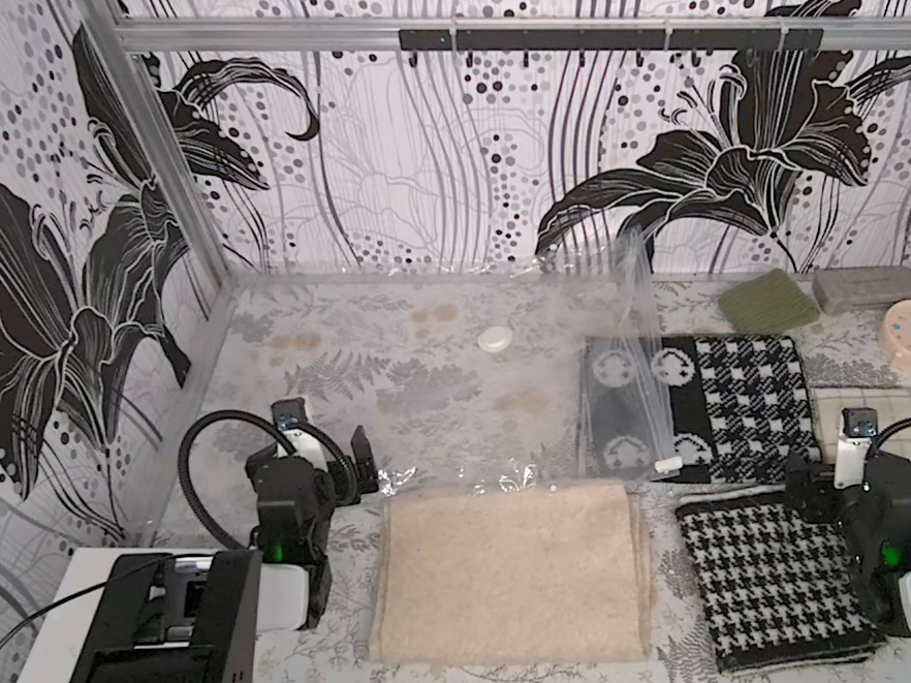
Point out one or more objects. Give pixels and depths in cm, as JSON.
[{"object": "green folded scarf", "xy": [768, 303], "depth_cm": 115.1}, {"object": "beige fluffy folded cloth", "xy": [500, 573], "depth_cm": 88.5}]
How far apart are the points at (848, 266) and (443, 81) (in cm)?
72.6
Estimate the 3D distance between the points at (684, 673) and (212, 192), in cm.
93.6
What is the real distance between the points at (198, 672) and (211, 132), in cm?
82.2
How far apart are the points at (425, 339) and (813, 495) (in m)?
0.60
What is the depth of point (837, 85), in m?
1.02
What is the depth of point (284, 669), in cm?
85.4
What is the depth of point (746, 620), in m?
0.84
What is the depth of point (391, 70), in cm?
99.9
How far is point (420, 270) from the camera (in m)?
1.26
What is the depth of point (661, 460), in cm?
89.6
